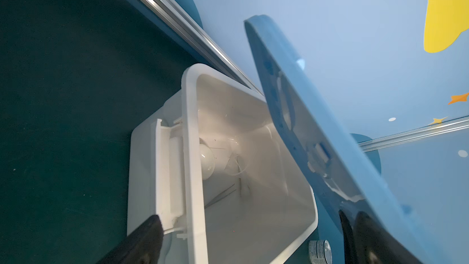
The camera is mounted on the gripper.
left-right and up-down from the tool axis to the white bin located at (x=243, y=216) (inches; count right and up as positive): [-1.1, -12.4]
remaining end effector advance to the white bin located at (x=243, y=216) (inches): 9.3
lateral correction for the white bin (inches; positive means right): -1.1
